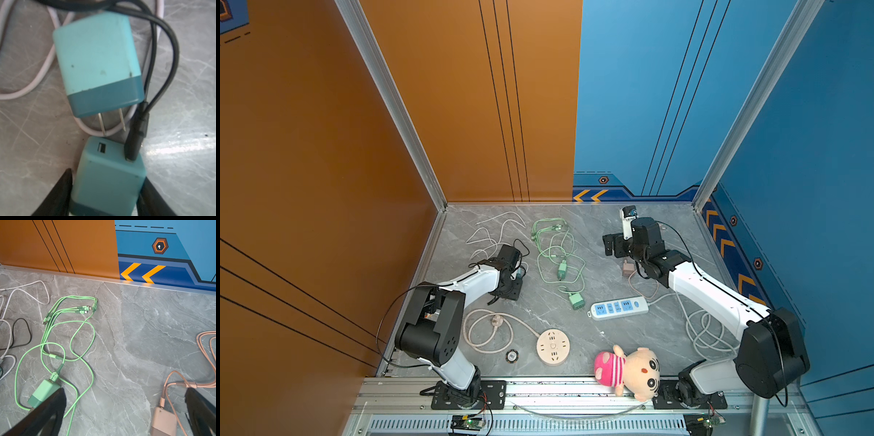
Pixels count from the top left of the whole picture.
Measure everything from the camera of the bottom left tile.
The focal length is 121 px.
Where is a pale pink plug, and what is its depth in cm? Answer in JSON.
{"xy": [164, 421], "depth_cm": 22.0}
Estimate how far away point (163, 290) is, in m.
0.42
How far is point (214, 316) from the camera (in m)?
0.36
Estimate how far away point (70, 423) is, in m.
0.25
